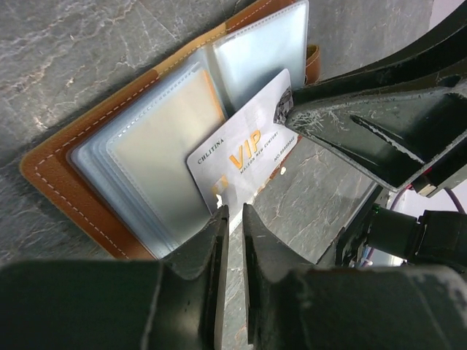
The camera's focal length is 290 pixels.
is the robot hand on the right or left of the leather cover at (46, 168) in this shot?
right
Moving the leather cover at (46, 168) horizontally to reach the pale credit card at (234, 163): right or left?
right
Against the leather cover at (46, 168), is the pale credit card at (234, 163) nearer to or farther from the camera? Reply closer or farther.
farther
